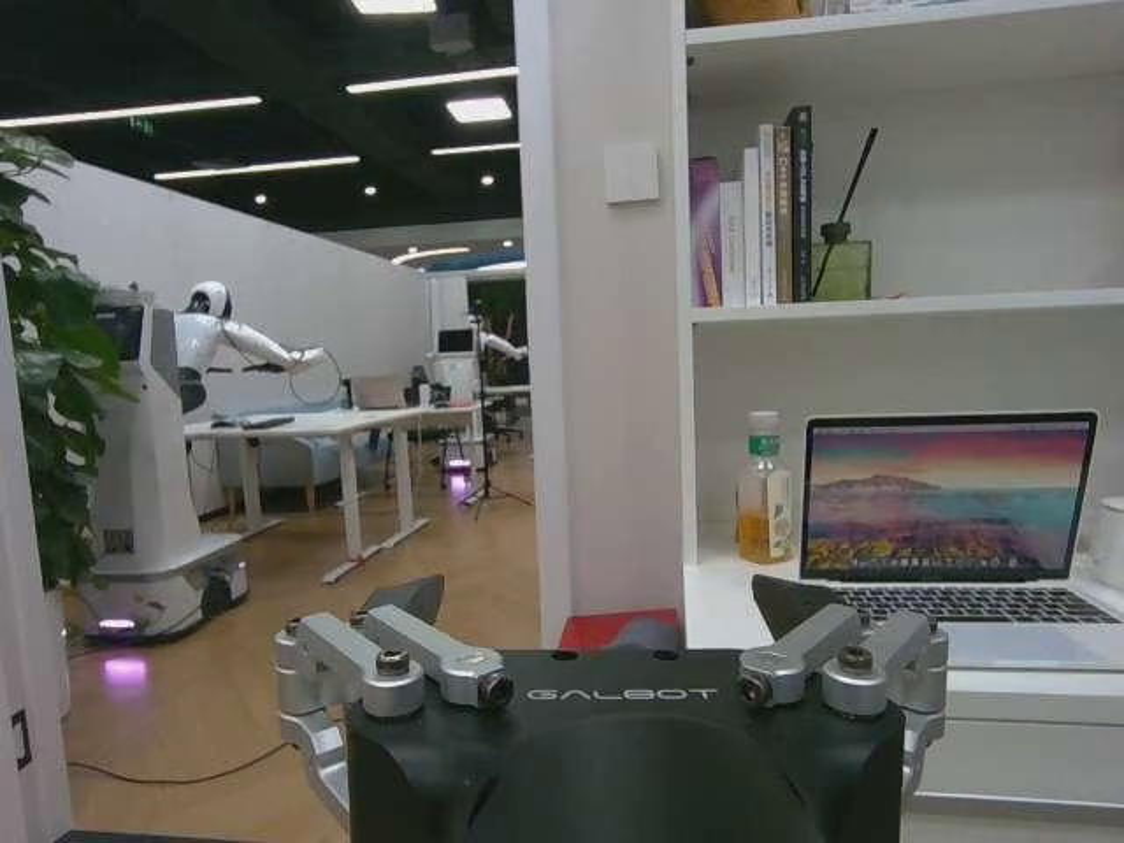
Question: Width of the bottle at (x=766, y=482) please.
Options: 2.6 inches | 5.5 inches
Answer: 2.6 inches

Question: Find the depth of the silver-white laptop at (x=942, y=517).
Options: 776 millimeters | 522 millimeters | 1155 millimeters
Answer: 776 millimeters

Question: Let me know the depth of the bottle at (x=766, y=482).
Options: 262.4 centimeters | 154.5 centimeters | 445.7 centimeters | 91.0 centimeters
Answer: 91.0 centimeters

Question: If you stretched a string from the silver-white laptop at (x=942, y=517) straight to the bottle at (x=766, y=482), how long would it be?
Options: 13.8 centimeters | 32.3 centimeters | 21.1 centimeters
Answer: 21.1 centimeters

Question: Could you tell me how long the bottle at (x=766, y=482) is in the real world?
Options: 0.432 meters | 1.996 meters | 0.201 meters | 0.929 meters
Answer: 0.201 meters

